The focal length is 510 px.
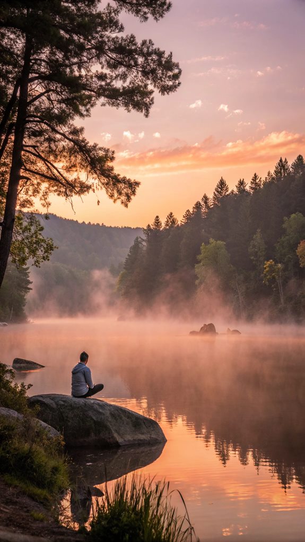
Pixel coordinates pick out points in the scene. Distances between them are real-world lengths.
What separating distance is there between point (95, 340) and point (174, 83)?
49746 mm

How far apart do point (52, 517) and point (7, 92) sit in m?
12.6

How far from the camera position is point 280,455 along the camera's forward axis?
13.4m

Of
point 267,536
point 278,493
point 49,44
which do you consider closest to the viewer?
point 267,536

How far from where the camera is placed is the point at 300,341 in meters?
55.9

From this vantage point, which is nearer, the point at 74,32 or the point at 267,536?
the point at 267,536

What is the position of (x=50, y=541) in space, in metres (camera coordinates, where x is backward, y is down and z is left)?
(-6.41, 3.40, 1.28)

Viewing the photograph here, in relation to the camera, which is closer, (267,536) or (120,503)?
(120,503)

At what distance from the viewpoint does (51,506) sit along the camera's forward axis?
8.60 m

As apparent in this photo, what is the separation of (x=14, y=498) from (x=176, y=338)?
194 feet

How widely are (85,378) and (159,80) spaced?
986cm

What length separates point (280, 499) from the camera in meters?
10.3

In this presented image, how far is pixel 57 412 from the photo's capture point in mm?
14289

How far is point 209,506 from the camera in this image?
390 inches

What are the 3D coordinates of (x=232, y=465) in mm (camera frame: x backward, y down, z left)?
(-12641, 4834, -1976)

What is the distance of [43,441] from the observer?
1107 cm

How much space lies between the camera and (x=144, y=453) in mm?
13758

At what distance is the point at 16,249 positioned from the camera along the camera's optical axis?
17.9 meters

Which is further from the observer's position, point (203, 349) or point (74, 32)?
point (203, 349)

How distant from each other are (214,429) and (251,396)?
630cm

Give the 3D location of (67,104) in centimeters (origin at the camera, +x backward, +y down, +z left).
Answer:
(-1620, -530, 270)

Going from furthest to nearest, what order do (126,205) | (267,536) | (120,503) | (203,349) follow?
(203,349)
(126,205)
(267,536)
(120,503)

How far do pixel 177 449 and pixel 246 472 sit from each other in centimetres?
260
